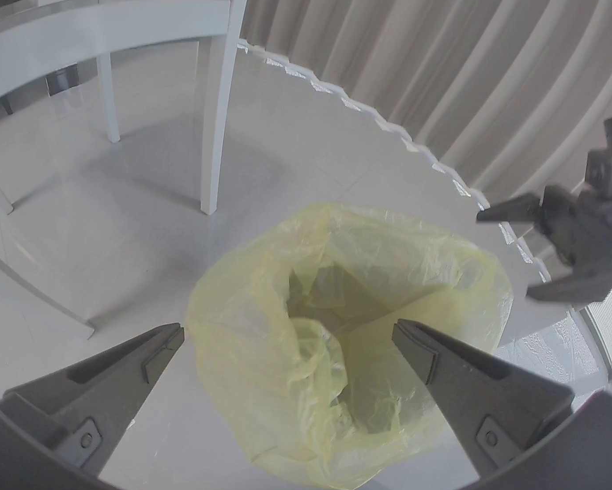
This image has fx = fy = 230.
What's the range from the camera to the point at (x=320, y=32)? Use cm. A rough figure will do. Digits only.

98

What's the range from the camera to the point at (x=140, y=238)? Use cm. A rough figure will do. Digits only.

38

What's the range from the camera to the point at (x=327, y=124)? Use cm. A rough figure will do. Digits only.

89

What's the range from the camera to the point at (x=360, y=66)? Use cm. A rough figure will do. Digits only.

99

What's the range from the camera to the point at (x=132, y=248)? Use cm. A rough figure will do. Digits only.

36

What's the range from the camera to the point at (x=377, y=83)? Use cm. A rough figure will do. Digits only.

104

